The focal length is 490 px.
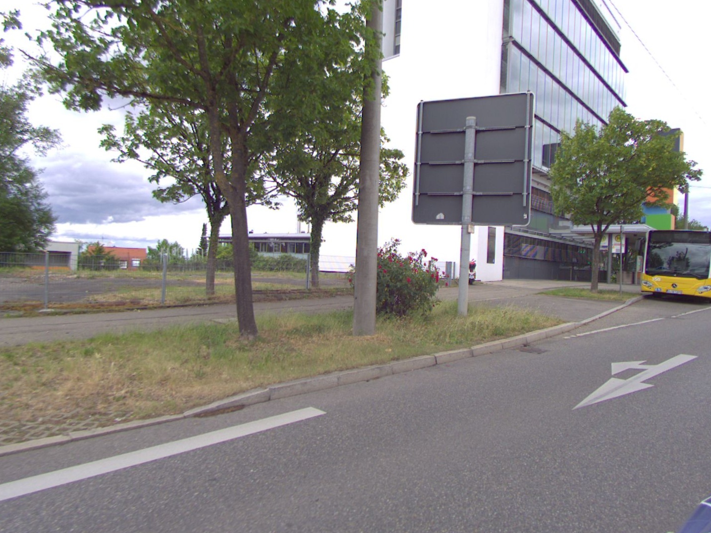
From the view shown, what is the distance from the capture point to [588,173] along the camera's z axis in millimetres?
21193

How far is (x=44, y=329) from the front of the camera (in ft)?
26.1

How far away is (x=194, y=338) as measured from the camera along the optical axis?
7.37 m

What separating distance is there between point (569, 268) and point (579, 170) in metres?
18.9

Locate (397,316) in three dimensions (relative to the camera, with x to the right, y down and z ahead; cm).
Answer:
(86, 99, 1042)

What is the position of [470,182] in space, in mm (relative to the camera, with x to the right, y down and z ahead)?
(2698, -1922, 11915)

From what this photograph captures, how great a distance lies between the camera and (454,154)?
486 inches

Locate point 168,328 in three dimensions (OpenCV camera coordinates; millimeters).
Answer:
(-3098, 993, 7989)

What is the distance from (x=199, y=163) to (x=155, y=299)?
12.8 ft

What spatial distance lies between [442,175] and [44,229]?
3056 cm

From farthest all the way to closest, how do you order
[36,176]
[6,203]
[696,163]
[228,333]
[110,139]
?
1. [36,176]
2. [6,203]
3. [696,163]
4. [110,139]
5. [228,333]

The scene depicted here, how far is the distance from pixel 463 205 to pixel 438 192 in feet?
2.25

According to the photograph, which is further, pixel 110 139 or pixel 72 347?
pixel 110 139

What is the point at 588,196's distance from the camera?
67.0 ft

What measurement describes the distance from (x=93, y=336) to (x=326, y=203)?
10932 millimetres

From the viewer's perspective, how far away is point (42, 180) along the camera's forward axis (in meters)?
29.9

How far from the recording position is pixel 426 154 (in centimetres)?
1250

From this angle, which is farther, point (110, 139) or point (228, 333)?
point (110, 139)

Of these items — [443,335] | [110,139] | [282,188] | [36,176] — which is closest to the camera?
[443,335]

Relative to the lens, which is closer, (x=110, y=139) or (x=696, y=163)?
(x=110, y=139)

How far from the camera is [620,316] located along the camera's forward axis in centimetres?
1419

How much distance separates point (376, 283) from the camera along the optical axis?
329 inches

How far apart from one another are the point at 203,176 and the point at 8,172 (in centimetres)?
2564
